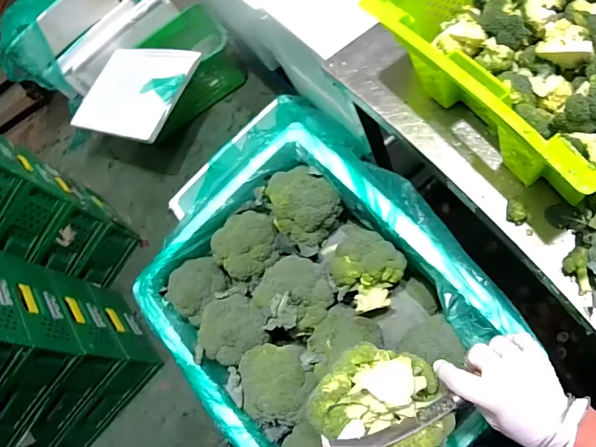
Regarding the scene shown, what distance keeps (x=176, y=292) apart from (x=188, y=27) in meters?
1.83

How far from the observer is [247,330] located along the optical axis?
0.67 m

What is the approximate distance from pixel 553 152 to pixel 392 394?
30.0 centimetres

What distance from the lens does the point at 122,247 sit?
1.79 m

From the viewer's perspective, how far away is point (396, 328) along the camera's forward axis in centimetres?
66.5

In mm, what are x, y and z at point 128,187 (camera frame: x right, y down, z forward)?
(-796, -178, 1968)

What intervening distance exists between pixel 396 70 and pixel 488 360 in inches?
20.96

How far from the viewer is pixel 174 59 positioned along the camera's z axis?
67.42 inches

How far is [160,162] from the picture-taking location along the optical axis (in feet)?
6.69

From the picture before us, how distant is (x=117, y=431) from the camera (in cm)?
162.1

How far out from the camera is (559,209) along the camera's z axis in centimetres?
54.3

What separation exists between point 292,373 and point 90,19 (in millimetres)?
1871

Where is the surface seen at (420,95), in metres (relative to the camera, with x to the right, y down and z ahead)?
(0.195, -0.212, 0.683)

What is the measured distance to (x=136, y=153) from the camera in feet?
6.78

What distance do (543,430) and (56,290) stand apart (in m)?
1.53

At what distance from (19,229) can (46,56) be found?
92.1cm

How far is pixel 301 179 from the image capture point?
0.72 metres

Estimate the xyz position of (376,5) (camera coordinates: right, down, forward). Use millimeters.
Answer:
(103, -313, 569)
